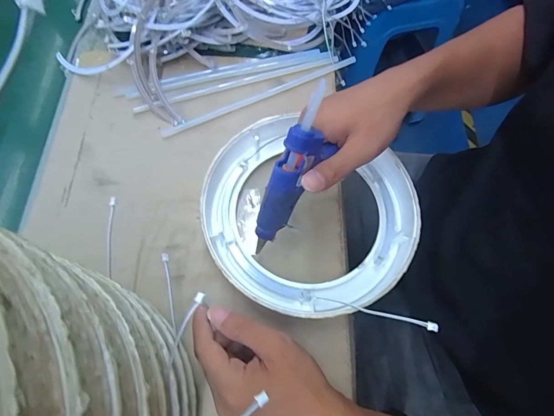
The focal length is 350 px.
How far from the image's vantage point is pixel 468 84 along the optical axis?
348mm

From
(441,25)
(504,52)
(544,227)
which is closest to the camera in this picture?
(544,227)

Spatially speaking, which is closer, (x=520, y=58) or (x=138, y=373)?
(x=138, y=373)

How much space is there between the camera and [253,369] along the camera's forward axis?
263mm

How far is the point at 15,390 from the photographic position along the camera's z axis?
87 mm

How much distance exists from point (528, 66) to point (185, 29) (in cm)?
37.0

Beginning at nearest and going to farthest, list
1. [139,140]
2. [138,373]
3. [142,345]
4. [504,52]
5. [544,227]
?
[138,373] < [142,345] < [544,227] < [504,52] < [139,140]

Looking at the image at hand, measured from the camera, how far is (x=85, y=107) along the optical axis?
16.76 inches

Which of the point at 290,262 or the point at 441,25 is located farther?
the point at 441,25

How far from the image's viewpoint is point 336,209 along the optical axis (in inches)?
15.09

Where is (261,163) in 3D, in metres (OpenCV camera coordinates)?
(-0.017, -0.050, 0.393)

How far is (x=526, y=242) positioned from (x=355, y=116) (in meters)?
0.186

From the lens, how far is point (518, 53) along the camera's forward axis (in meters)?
0.350

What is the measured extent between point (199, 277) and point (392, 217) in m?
0.209

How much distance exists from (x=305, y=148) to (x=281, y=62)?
0.239 metres

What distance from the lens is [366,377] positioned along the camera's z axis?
45.5 centimetres

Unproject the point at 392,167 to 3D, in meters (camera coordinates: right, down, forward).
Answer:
(0.126, -0.044, 0.380)

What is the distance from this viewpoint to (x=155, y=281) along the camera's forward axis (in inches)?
13.81

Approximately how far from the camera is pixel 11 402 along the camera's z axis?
0.085 meters

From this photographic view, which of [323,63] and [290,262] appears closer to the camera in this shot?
[290,262]

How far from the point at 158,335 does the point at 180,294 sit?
107 mm

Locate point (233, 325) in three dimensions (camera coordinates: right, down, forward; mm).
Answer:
(-34, 94, 279)

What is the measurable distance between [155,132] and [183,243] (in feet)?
0.469
